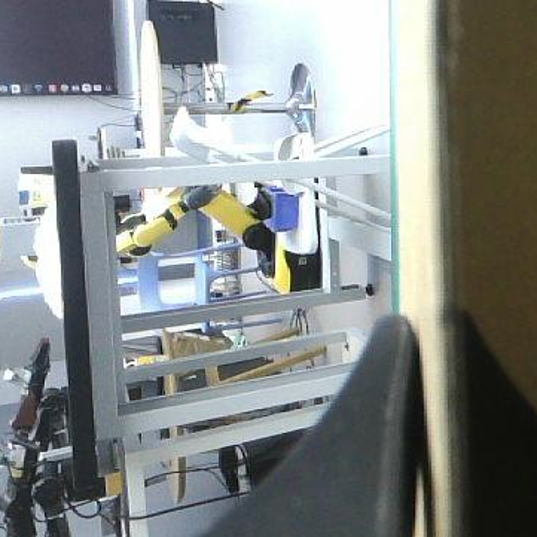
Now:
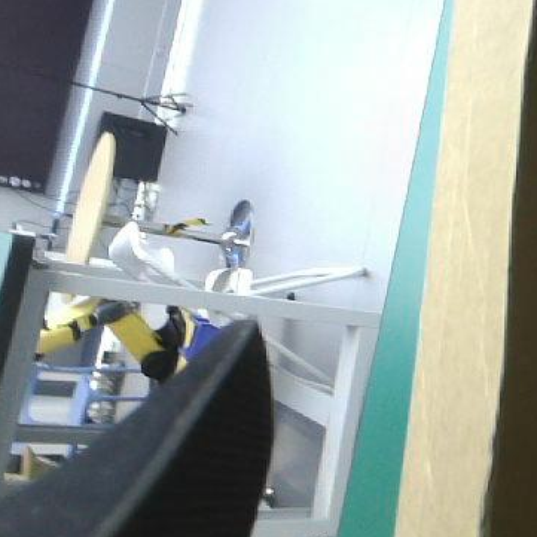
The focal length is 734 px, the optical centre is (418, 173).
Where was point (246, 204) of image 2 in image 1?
[302, 68]
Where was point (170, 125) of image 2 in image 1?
[214, 1]
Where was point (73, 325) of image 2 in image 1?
[167, 214]
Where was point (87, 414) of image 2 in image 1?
[212, 290]
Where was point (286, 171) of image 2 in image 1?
[332, 25]
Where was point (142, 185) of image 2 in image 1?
[205, 68]
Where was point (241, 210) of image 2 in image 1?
[299, 74]
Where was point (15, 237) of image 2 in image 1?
[55, 145]
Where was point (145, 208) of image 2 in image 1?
[214, 91]
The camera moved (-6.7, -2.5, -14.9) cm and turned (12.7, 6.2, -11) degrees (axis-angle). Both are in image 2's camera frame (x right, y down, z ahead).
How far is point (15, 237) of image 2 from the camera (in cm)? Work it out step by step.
Match in image 1: (55, 145)
Lens distortion: small
Without the rotation = (55, 145) rotated by (-12.7, -6.2, 11) degrees = (-55, 229)
Shift in x = -55 - 15 = -70 px
Pixels from centre = -55 - 418 = -473 px
Depth = (focal length * move right - pixels from centre * move ahead) / shift = (734 * (-6.7) - (-473) * (-14.9)) / (-70) = (-4917.8 - 7047.7) / (-70) = -11965.5 / (-70) = 170.9 cm
